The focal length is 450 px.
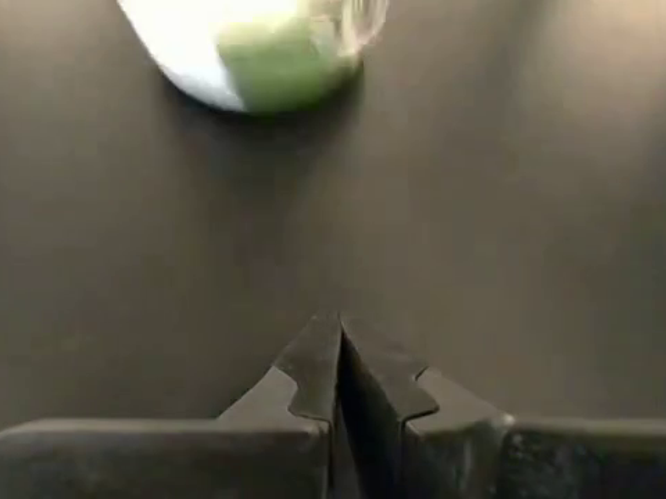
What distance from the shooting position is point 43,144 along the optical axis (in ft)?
0.438

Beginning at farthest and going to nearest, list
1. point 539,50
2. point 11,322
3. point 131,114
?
point 539,50 > point 131,114 > point 11,322

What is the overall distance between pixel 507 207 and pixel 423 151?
0.031 metres

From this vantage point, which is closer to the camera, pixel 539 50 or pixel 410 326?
pixel 410 326

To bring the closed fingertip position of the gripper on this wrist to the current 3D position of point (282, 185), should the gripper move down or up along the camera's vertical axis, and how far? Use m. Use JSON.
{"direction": "up", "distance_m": 0.040}

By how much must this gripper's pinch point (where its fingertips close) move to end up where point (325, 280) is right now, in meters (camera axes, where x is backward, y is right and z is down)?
(-0.019, -0.004, -0.011)

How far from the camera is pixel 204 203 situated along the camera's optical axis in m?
0.133

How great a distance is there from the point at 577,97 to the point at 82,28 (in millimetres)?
177

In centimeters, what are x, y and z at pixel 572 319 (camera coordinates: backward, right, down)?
(-13.3, 6.8, 2.0)

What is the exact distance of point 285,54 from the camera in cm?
12.5

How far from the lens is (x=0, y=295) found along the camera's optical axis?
0.380 feet

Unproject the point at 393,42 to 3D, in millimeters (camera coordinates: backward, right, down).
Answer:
(-165, 22, -75)

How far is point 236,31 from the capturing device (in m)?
0.118

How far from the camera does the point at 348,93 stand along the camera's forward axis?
15.4cm

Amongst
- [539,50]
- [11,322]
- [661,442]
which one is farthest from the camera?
[539,50]

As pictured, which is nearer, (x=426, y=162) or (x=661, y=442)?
(x=661, y=442)

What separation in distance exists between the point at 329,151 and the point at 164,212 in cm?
5.5

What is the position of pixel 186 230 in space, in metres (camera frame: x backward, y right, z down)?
(-0.129, -0.043, -0.005)

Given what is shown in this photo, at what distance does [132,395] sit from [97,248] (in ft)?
0.141

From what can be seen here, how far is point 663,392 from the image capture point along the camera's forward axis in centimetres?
12.9

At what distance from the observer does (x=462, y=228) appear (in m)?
0.141

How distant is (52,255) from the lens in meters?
0.122

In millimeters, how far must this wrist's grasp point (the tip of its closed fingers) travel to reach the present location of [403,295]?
28

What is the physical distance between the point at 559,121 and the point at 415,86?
0.051 meters

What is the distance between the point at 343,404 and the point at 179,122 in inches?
4.03

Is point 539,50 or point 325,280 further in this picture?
point 539,50

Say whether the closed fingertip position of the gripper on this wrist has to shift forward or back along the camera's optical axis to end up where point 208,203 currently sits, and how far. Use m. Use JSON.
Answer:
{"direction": "forward", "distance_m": 0.023}
